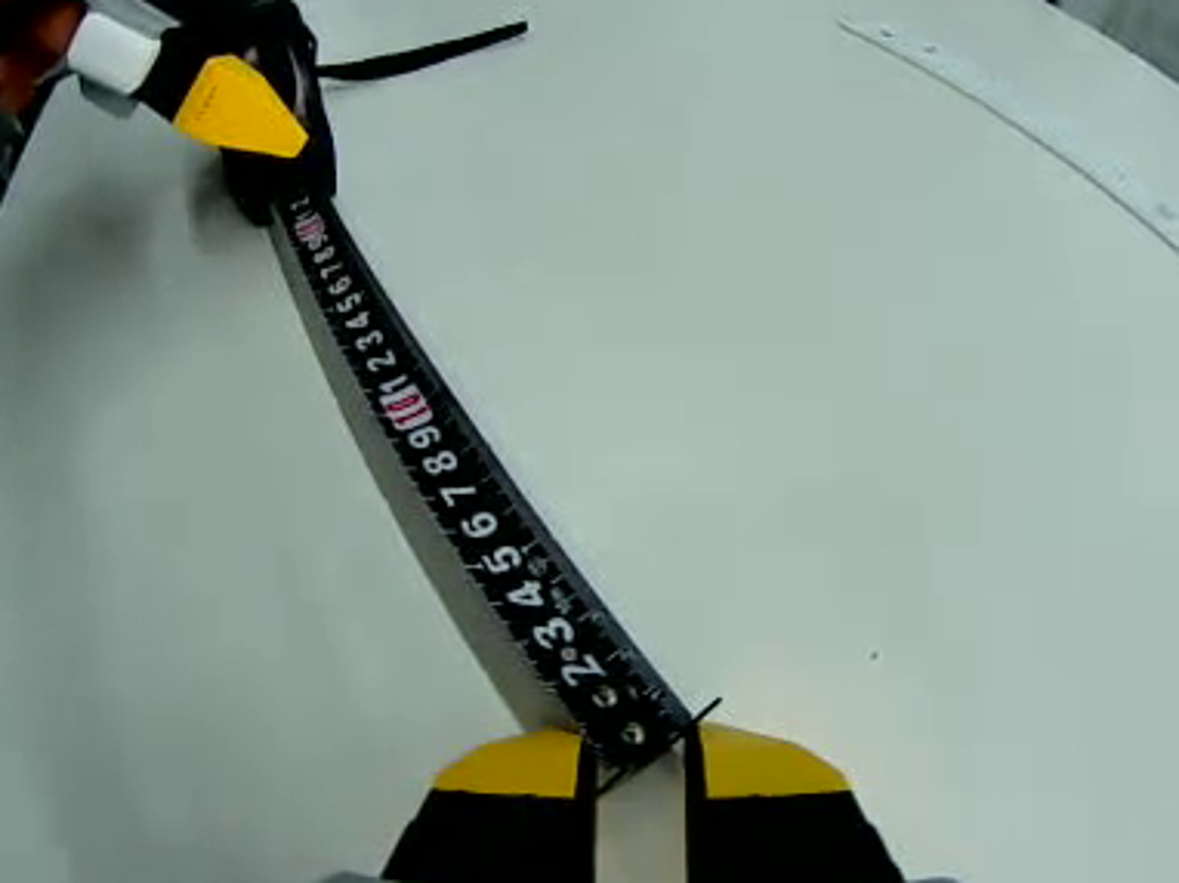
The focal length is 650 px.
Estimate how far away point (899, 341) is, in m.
0.201
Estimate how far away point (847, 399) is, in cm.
18.4
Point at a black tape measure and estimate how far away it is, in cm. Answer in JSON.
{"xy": [584, 659], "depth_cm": 12.2}
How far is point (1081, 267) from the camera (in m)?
0.242
